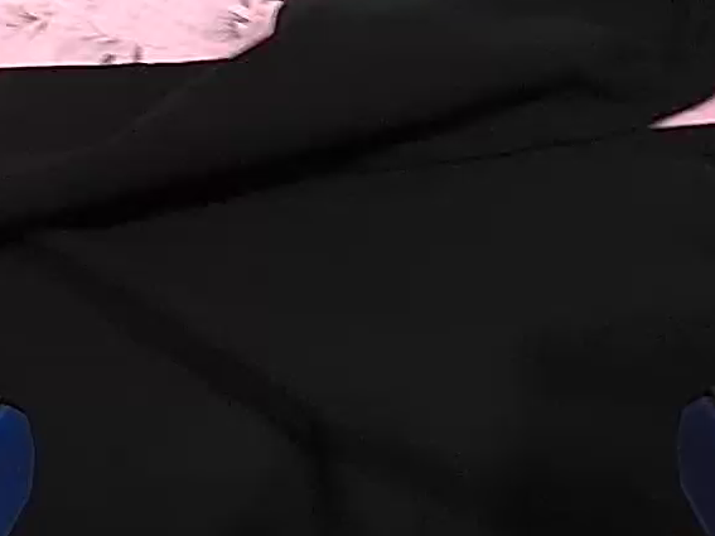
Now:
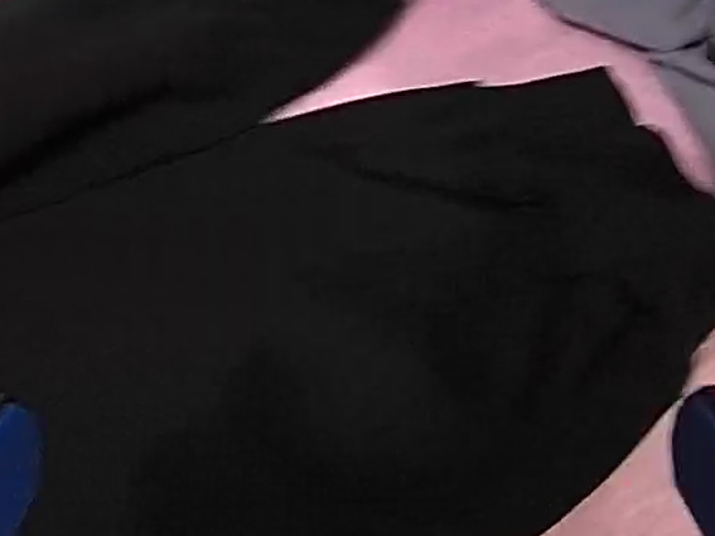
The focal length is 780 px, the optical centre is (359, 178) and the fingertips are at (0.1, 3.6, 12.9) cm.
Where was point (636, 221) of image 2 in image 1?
out of view
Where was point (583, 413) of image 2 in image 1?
out of view
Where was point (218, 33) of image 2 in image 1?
[614, 49]
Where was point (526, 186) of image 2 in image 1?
out of view
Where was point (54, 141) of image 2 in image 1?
[473, 108]
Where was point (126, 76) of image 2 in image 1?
[547, 65]
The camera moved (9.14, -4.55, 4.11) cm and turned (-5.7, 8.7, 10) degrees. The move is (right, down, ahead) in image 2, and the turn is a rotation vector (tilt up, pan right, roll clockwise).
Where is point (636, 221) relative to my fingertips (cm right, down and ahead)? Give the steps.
In image 1: out of view, so can't triangulate
Estimated depth ≈ 20.2 cm
Right of the camera ≈ 7.5 cm
Down from the camera ≈ 1.2 cm
Offset = (right, down, depth) - fingertips = (7.5, 1.2, 20.2) - (0.1, 3.6, 12.9) = (7.4, -2.4, 7.3) cm
Would the fingertips close on that exact spot? no
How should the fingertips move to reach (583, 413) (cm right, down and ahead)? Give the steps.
In image 1: out of view, so can't triangulate
Estimated depth ≈ 17.0 cm
Right of the camera ≈ 5.2 cm
Down from the camera ≈ 5.5 cm
Offset = (right, down, depth) - fingertips = (5.2, 5.5, 17.0) - (0.1, 3.6, 12.9) = (5.1, 1.9, 4.1) cm
Would the fingertips close on that exact spot? no
